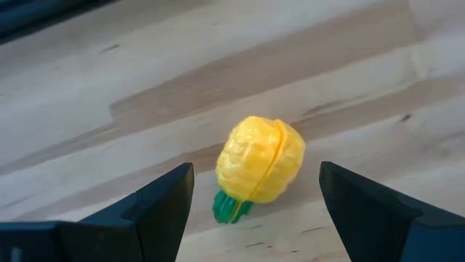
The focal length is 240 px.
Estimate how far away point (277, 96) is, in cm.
17.1
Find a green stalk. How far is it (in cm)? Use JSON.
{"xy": [226, 207], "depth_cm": 15.1}
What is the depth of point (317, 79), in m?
0.168
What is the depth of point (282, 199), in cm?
17.5
